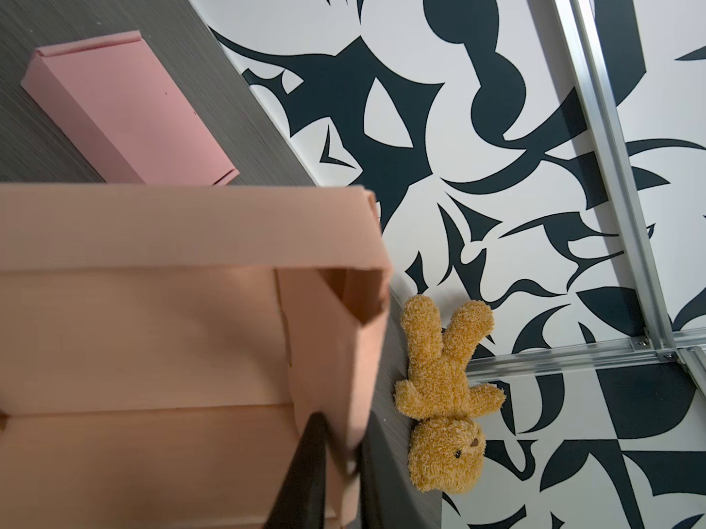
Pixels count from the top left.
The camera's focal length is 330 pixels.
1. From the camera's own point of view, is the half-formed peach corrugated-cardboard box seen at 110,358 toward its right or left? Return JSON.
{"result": "left"}
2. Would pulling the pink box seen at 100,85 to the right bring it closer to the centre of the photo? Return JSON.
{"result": "yes"}
